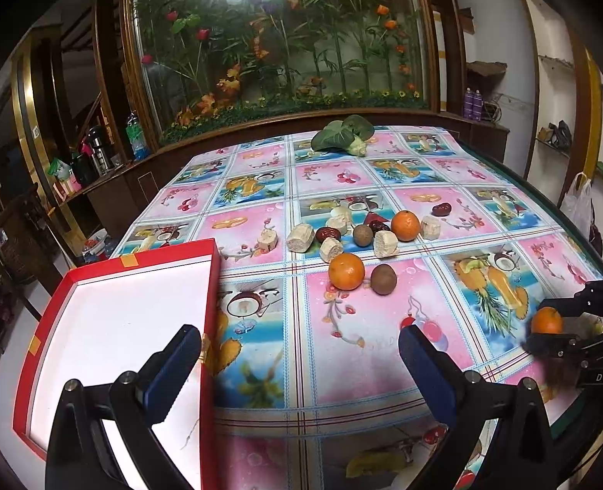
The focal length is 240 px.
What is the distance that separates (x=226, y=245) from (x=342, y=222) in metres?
0.141

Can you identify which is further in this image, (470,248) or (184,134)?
(184,134)

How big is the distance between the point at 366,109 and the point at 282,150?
3.048 feet

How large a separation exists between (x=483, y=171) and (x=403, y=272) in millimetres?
400

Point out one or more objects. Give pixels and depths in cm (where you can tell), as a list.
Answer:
- white floor [27, 318]
- brown kiwi [383, 279]: 18.6 cm
- leafy green vegetable [343, 139]: 46.0 cm

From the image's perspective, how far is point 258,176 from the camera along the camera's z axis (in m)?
0.446

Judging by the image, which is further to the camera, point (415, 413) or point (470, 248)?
point (470, 248)

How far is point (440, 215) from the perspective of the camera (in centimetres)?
27.2

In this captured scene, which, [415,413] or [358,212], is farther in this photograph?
[358,212]

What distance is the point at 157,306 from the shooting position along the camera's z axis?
203 millimetres

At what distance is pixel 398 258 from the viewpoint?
22.7 cm

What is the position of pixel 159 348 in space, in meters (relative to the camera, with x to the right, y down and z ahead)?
(-0.122, 0.087, 0.163)

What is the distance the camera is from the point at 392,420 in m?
0.111

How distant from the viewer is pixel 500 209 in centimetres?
27.5

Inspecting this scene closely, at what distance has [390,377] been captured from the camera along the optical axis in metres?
0.136

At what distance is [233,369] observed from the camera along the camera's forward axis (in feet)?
0.510

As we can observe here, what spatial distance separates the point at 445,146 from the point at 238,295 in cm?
61.1

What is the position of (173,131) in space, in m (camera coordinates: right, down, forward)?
(-0.783, -0.710, 1.189)
